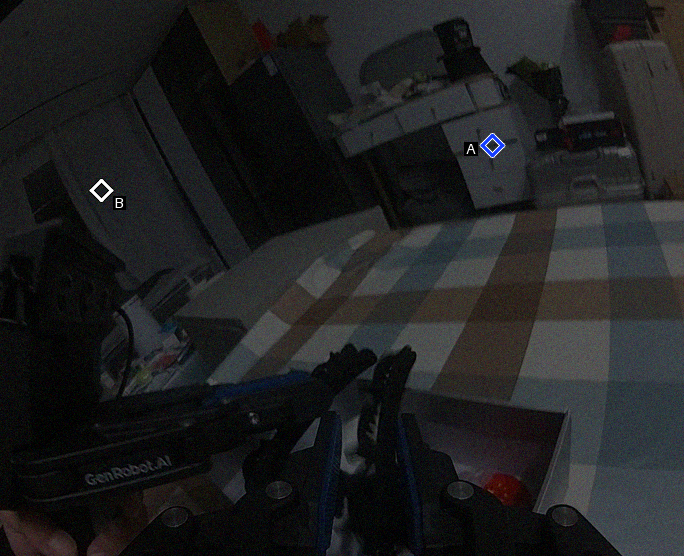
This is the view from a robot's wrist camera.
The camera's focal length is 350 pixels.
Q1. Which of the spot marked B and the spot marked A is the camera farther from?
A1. The spot marked B

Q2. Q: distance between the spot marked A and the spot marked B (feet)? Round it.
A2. Approx. 11 ft

